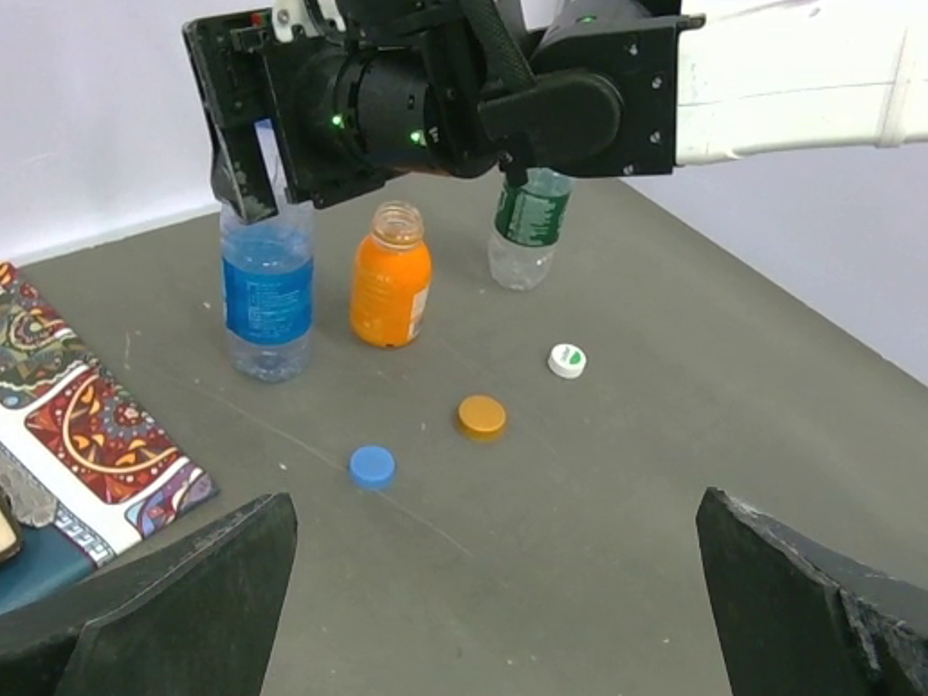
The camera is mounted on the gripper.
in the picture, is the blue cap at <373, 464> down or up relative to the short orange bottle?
down

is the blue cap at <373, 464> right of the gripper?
no

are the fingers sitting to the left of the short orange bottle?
no

